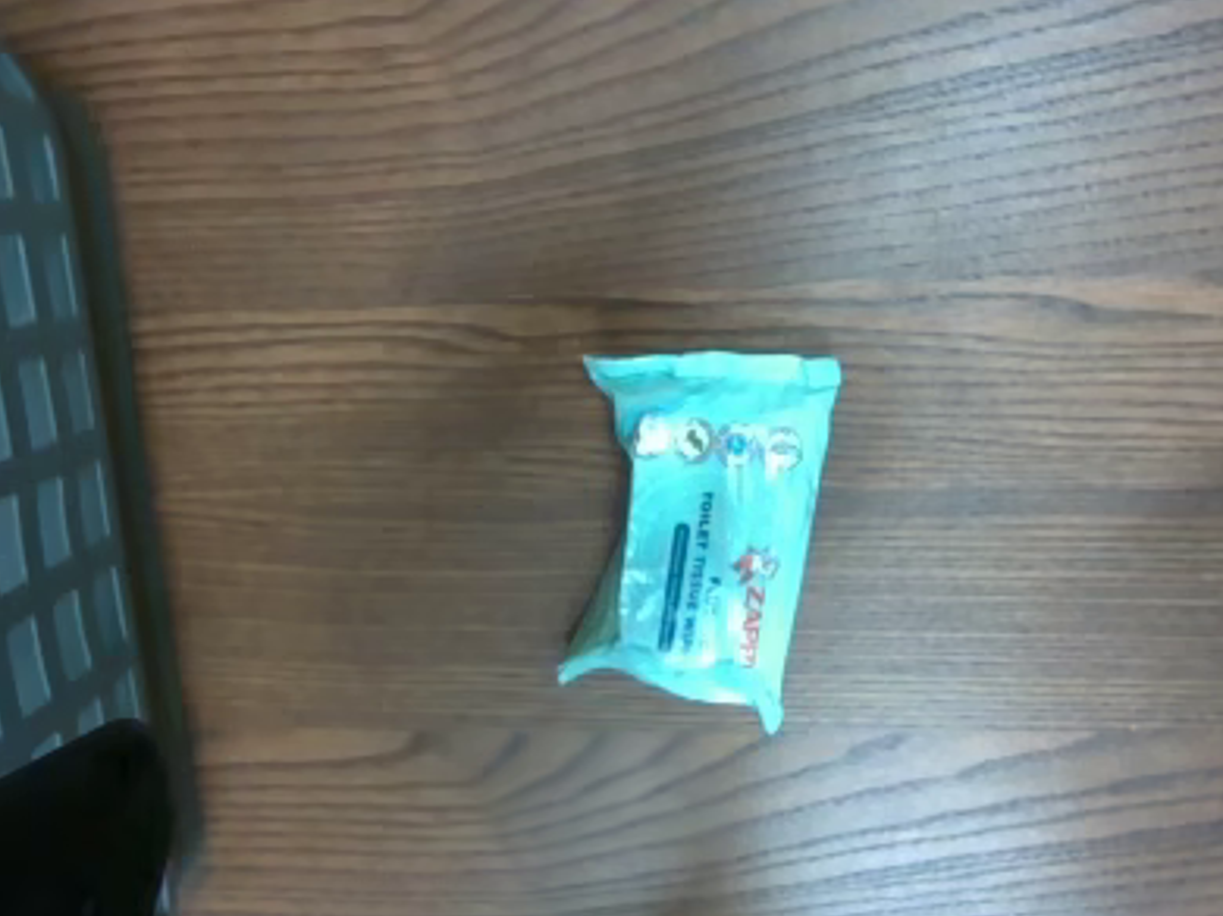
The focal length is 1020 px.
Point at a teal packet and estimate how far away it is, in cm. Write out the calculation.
Pixel: (722, 415)
Endpoints: (684, 696), (715, 352)
Size in pixels = sqrt((715 - 684)^2 + (696 - 352)^2) = 345 px
Actual size ≈ 11.8 cm
Depth = focal length * actual size / size in pixels = 1020 * 11.8 / 345 = 34.9 cm
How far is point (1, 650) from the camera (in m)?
0.277
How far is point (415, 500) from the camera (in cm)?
37.1
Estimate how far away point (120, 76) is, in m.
0.353
